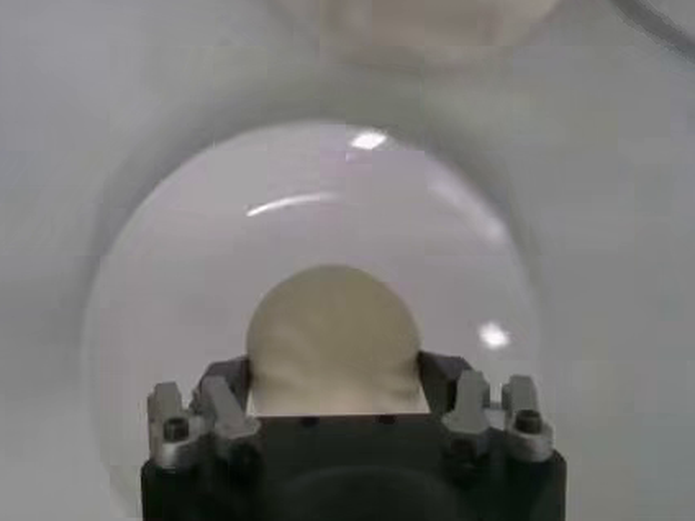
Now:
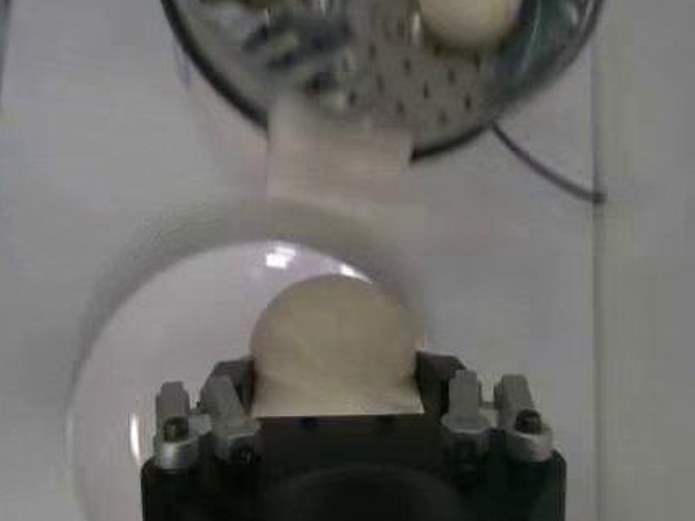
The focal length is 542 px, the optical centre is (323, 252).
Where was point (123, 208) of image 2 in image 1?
[146, 80]
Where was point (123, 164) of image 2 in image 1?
[146, 24]
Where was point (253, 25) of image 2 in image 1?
out of view
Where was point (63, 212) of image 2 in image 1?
[70, 82]
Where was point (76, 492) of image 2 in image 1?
[91, 432]
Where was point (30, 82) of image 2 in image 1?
out of view
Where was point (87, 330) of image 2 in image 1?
[103, 232]
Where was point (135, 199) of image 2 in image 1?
[161, 68]
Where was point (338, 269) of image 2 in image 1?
[420, 160]
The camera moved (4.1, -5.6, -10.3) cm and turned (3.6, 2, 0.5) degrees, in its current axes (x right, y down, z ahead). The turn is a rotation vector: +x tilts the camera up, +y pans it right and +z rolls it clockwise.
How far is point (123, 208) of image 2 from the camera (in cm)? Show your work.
Same point in image 1: (146, 80)
Lens distortion: small
Corrected for the turn = (146, 80) rotated by (-3.6, -2, -0.5) degrees = (127, 117)
Disparity in y = 117 - 208 = -91 px
Pixels from centre = 117 - 252 = -135 px
Depth = (focal length · move down - pixels from centre · move ahead) / disparity = (542 · (-5.6) - (-135) · (-10.3)) / (-91) = (-3035.2 - 1390.5) / (-91) = -4425.7 / (-91) = 48.6 cm
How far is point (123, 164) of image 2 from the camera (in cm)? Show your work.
Same point in image 1: (146, 24)
Lens distortion: small
Corrected for the turn = (146, 24) rotated by (-3.6, -2, -0.5) degrees = (128, 62)
Disparity in y = 62 - 164 = -102 px
Pixels from centre = 62 - 252 = -190 px
Depth = (focal length · move down - pixels from centre · move ahead) / disparity = (542 · (-5.6) - (-190) · (-10.3)) / (-102) = (-3035.2 - 1957) / (-102) = -4992.2 / (-102) = 48.9 cm
